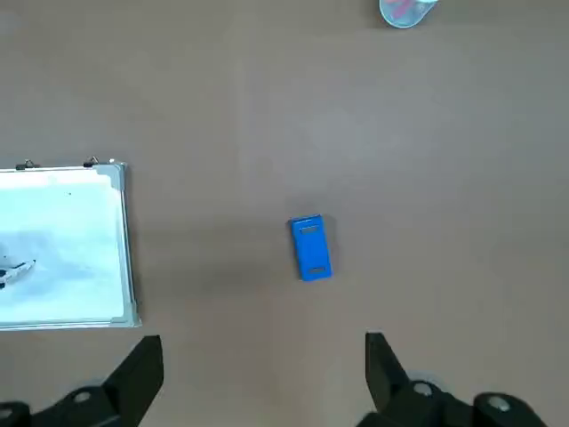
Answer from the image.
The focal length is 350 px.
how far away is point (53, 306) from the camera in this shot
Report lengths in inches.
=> Roughly 24.8 in.
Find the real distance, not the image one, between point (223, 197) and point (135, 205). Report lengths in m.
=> Roughly 0.159 m.
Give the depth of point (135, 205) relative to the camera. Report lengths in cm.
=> Roughly 61.5 cm.
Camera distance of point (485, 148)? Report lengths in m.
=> Roughly 0.599 m.
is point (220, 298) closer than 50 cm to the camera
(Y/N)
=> N.
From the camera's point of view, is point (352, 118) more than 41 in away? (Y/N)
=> N.
